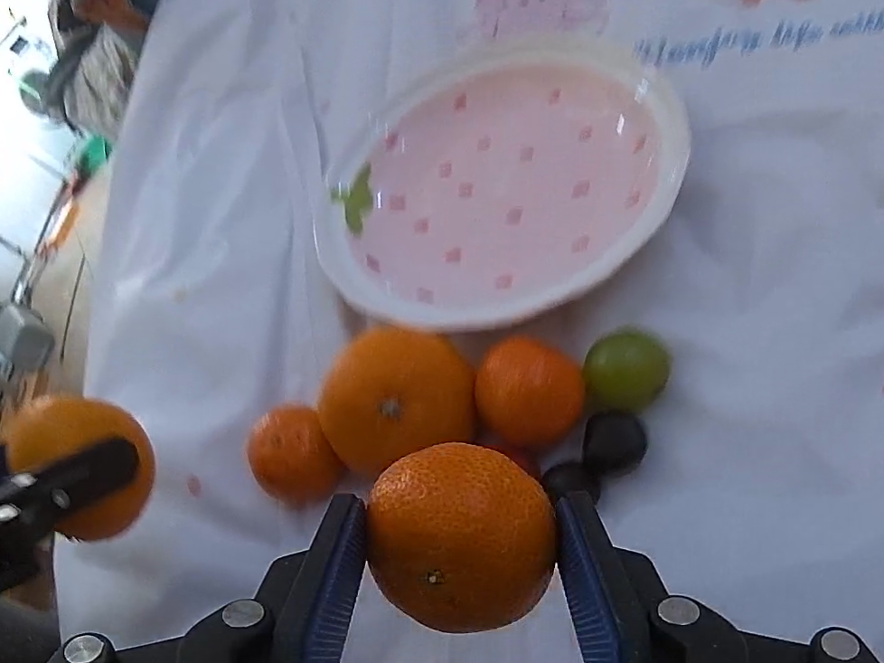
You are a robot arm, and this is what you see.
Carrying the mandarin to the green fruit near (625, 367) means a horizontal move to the right in the frame.
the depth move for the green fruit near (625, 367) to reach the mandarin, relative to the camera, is closer
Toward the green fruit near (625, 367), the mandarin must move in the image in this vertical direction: up.
